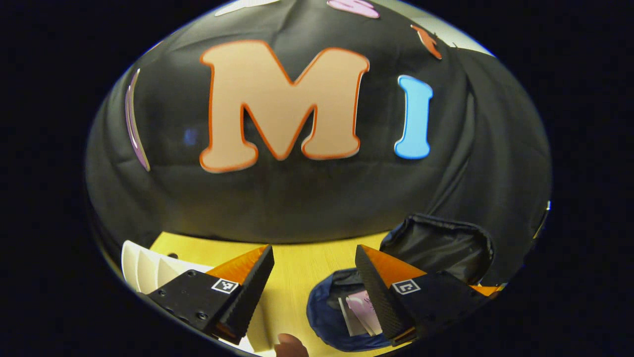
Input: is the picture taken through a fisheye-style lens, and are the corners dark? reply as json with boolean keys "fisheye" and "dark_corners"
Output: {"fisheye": true, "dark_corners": true}
Input: Estimate how far from the lens the spot at pixel (293, 98) is. Report lengths in cm.
Output: roughly 26.0 centimetres
Input: closer one? the spot at pixel (346, 78) / the yellow tabletop located at (297, 267)
Output: the spot at pixel (346, 78)
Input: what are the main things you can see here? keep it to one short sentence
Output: big colourful letters on a black cloth, a yellow table, an open dark blue bag, a white ridged object and two black and orange gripper fingers.
Input: need distance the spot at pixel (433, 113) to the spot at pixel (396, 161)
Report lengths in cm.
Output: roughly 25.4 centimetres
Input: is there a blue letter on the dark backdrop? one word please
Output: yes
